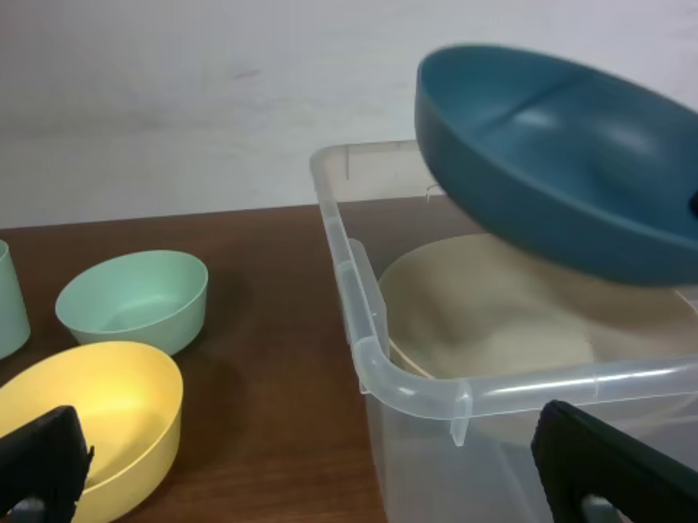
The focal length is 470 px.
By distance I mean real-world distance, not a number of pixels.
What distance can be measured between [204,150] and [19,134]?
22.1 centimetres

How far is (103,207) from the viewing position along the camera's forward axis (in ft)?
1.935

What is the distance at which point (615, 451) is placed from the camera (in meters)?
0.075

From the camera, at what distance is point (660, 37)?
582mm

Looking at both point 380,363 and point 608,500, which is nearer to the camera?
point 608,500

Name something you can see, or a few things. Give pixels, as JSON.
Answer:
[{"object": "blue bowl", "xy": [563, 160]}, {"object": "container", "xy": [432, 385]}]

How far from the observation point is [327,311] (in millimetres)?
417

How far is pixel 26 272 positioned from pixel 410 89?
482mm

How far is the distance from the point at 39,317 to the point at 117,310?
8.1cm

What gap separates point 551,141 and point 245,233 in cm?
34.1

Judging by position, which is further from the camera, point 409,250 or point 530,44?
point 530,44

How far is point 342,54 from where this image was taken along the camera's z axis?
54.1 centimetres

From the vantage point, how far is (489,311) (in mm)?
376

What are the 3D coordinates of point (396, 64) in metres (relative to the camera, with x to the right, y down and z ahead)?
(0.054, -0.230, 0.554)

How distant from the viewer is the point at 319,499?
26.2 cm

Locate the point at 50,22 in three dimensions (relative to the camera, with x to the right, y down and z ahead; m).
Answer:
(-0.326, -0.261, 0.488)

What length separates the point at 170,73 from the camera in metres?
0.527
